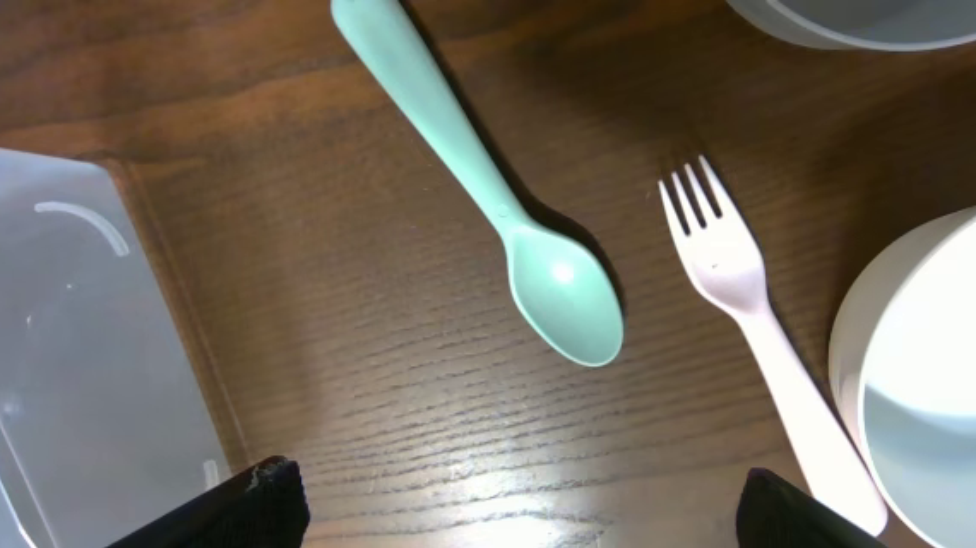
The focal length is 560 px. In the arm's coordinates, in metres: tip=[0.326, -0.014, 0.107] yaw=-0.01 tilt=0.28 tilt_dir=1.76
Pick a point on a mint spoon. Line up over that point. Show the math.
Mint spoon: pixel (562, 290)
Spot straight below the gripper: (533, 348)
Gap right in the image ≈ 0.011 m
Gap up in the image ≈ 0.023 m
Image right, in the arm's axes = (cos(yaw), sin(yaw)) = (cos(-0.01), sin(-0.01)) = (1.000, -0.010)
Image up, in the arm's axes = (-sin(yaw), cos(yaw)) = (0.010, 1.000)
Move = gap right × image right + gap up × image up = 0.011 × (1.000, -0.010) + 0.023 × (0.010, 1.000) = (0.011, 0.023) m
Target = tip + move = (0.326, -0.014) + (0.011, 0.023) = (0.337, 0.009) m
Length of the move = √(0.011² + 0.023²) = 0.025 m
Lined up before the move (within 0.02 m)? 0.025 ≥ 0.02, so no
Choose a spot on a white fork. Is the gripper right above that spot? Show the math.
White fork: pixel (718, 249)
Spot straight below the gripper: (533, 348)
Gap right in the image ≈ 0.066 m
Gap up in the image ≈ 0.039 m
Image right, in the arm's axes = (cos(yaw), sin(yaw)) = (cos(-0.01), sin(-0.01)) = (1.000, -0.010)
Image up, in the arm's axes = (-sin(yaw), cos(yaw)) = (0.010, 1.000)
Move = gap right × image right + gap up × image up = 0.066 × (1.000, -0.010) + 0.039 × (0.010, 1.000) = (0.066, 0.038) m
Target = tip + move = (0.326, -0.014) + (0.066, 0.038) = (0.392, 0.024) m
Length of the move = √(0.066² + 0.038²) = 0.076 m
Lined up (within 0.02 m)? 0.076 ≥ 0.02, so no
